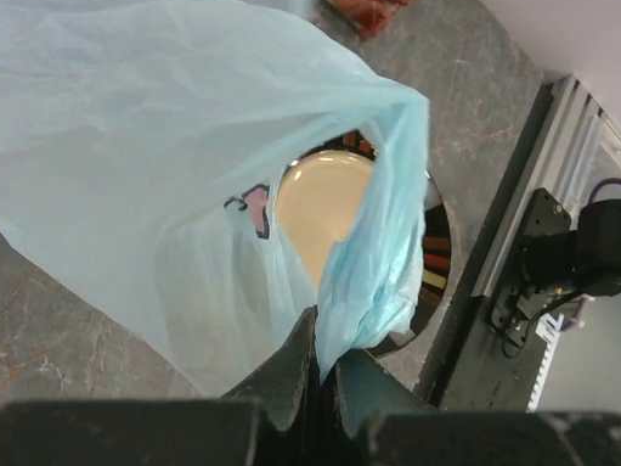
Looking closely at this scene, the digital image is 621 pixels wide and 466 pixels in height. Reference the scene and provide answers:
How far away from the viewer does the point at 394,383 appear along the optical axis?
8.9 cm

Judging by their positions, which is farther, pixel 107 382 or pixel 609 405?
pixel 609 405

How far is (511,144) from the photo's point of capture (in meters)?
0.585

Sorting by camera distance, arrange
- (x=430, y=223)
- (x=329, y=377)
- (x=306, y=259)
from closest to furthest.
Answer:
(x=329, y=377), (x=306, y=259), (x=430, y=223)

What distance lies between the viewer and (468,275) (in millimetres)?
524

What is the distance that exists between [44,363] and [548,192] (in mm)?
563

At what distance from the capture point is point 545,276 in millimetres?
513

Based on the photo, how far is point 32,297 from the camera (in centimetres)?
32.3

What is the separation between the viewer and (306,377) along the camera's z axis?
91mm

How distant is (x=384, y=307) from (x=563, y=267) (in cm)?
47.1

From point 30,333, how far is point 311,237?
8.71 inches

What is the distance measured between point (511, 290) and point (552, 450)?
537mm

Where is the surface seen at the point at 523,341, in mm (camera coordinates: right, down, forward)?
(240, 122, 521)

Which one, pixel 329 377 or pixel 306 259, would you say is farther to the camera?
pixel 306 259

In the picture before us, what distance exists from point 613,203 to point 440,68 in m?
0.238

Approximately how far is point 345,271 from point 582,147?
2.211 feet

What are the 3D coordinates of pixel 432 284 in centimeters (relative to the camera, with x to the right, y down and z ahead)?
(11.8, 4.9, 45.5)

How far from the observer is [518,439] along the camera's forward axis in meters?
0.032

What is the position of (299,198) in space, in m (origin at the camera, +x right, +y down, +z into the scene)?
(-0.009, -0.029, 0.419)

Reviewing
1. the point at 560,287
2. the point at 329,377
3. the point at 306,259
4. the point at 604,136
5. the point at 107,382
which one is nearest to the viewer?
the point at 329,377

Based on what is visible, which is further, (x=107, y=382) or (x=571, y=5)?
(x=571, y=5)

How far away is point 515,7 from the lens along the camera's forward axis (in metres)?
0.636

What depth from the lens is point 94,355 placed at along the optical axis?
333mm
